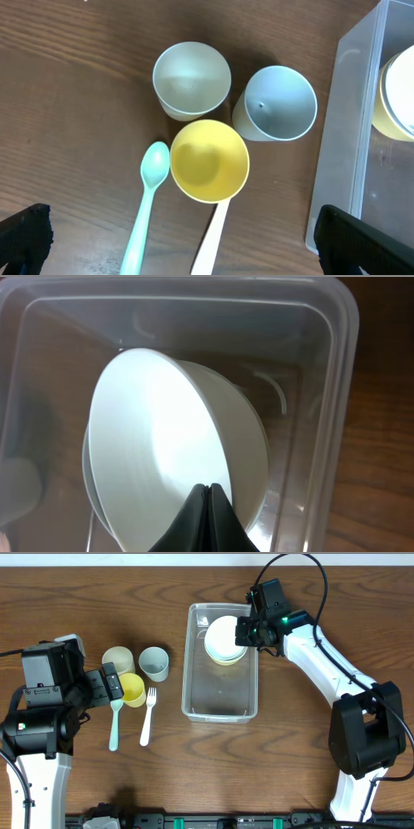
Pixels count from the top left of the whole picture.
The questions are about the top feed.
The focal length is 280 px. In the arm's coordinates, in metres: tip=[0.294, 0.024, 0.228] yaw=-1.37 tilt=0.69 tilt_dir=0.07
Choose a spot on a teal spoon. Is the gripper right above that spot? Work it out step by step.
Teal spoon: at (148, 199)
Spot straight below the gripper: (155, 196)
Offset right in the image ≈ -0.009 m
Offset up in the image ≈ -0.002 m
Image right, in the arm's axes = (cos(yaw), sin(yaw)) = (cos(-1.37), sin(-1.37)) = (0.199, -0.980)
Image up, in the arm's axes = (-sin(yaw), cos(yaw)) = (0.980, 0.199)
Move = offset right * image right + offset up * image up = -0.009 * (0.199, -0.980) + (-0.002) * (0.980, 0.199) = (-0.004, 0.008) m
Goal = tip + move = (0.294, 0.024) + (-0.004, 0.008) = (0.290, 0.032) m
Distance to move = sqrt((-0.004)^2 + 0.008^2) = 0.009 m
Lined up (within 0.02 m)? 0.009 < 0.02, so yes
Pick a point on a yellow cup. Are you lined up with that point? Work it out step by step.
Yellow cup: at (209, 162)
Spot straight below the gripper: (155, 196)
Offset right in the image ≈ 0.063 m
Offset up in the image ≈ 0.041 m
Image right, in the arm's axes = (cos(yaw), sin(yaw)) = (cos(-1.37), sin(-1.37)) = (0.199, -0.980)
Image up, in the arm's axes = (-sin(yaw), cos(yaw)) = (0.980, 0.199)
Move = offset right * image right + offset up * image up = 0.063 * (0.199, -0.980) + 0.041 * (0.980, 0.199) = (0.053, -0.054) m
Goal = tip + move = (0.294, 0.024) + (0.053, -0.054) = (0.347, -0.030) m
Distance to move = sqrt(0.053^2 + (-0.054)^2) = 0.076 m
Lined up (within 0.02 m)? 0.076 >= 0.02, so no
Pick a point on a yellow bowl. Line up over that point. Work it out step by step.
Yellow bowl: at (382, 120)
Spot straight below the gripper: (155, 196)
Offset right in the image ≈ 0.266 m
Offset up in the image ≈ 0.090 m
Image right, in the arm's axes = (cos(yaw), sin(yaw)) = (cos(-1.37), sin(-1.37)) = (0.199, -0.980)
Image up, in the arm's axes = (-sin(yaw), cos(yaw)) = (0.980, 0.199)
Move = offset right * image right + offset up * image up = 0.266 * (0.199, -0.980) + 0.090 * (0.980, 0.199) = (0.141, -0.243) m
Goal = tip + move = (0.294, 0.024) + (0.141, -0.243) = (0.435, -0.219) m
Distance to move = sqrt(0.141^2 + (-0.243)^2) = 0.281 m
Lined up before moving (within 0.02 m)? 0.281 >= 0.02, so no
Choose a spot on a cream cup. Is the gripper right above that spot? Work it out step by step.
Cream cup: at (192, 80)
Spot straight below the gripper: (155, 196)
Offset right in the image ≈ 0.040 m
Offset up in the image ≈ 0.139 m
Image right, in the arm's axes = (cos(yaw), sin(yaw)) = (cos(-1.37), sin(-1.37)) = (0.199, -0.980)
Image up, in the arm's axes = (-sin(yaw), cos(yaw)) = (0.980, 0.199)
Move = offset right * image right + offset up * image up = 0.040 * (0.199, -0.980) + 0.139 * (0.980, 0.199) = (0.144, -0.012) m
Goal = tip + move = (0.294, 0.024) + (0.144, -0.012) = (0.438, 0.012) m
Distance to move = sqrt(0.144^2 + (-0.012)^2) = 0.144 m
Lined up (within 0.02 m)? 0.144 >= 0.02, so no
